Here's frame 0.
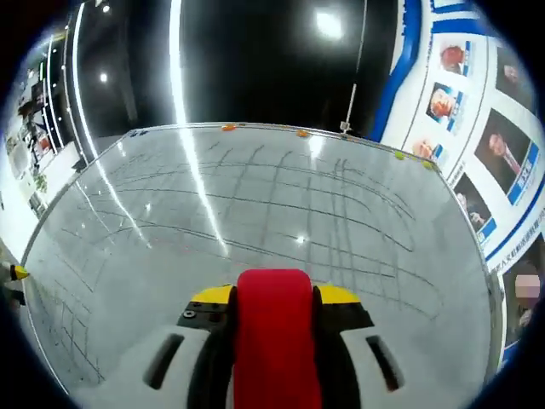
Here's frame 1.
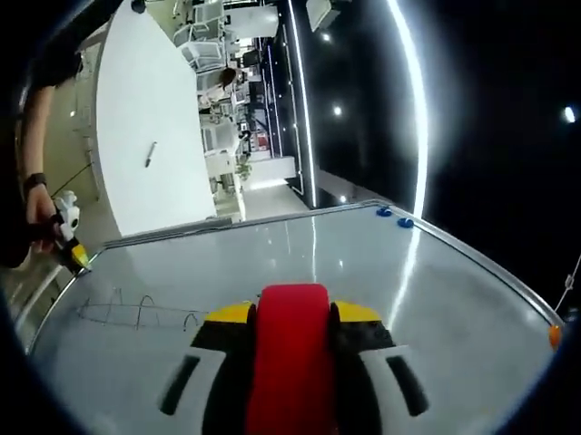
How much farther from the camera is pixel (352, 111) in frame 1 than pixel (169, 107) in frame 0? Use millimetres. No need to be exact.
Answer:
743 millimeters
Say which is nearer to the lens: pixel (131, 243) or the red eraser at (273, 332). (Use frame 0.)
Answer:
the red eraser at (273, 332)
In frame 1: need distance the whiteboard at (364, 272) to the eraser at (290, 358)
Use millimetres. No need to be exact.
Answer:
120 millimeters
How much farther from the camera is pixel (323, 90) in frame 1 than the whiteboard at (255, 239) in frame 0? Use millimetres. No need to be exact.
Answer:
2820 millimeters
